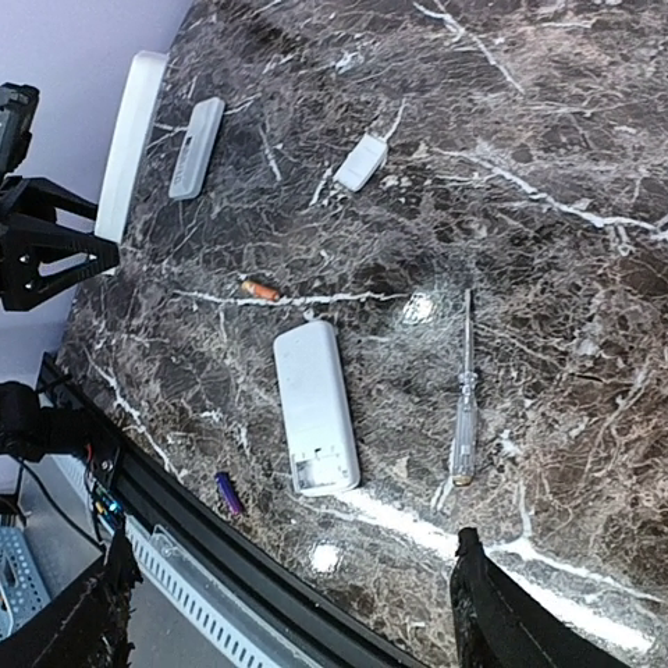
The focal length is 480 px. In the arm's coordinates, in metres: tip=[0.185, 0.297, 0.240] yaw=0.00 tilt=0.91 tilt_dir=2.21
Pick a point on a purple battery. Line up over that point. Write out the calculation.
Purple battery: at (227, 490)
Going straight down, the gripper lands at: (511, 485)
Offset right in the image ≈ -0.247 m
Offset up in the image ≈ -0.009 m
Image right, in the arm's axes = (cos(yaw), sin(yaw)) = (cos(0.00), sin(0.00)) = (1.000, 0.000)
Image up, in the arm's axes = (-sin(yaw), cos(yaw)) = (0.000, 1.000)
Move = offset right × image right + offset up × image up = -0.247 × (1.000, 0.000) + (-0.009) × (0.000, 1.000) = (-0.247, -0.009) m
Target = tip + move = (0.185, 0.297) + (-0.247, -0.009) = (-0.062, 0.288) m
Length of the move = √((-0.247)² + (-0.009)²) = 0.247 m
Lined up before the move (within 0.02 m)? 0.247 ≥ 0.02, so no
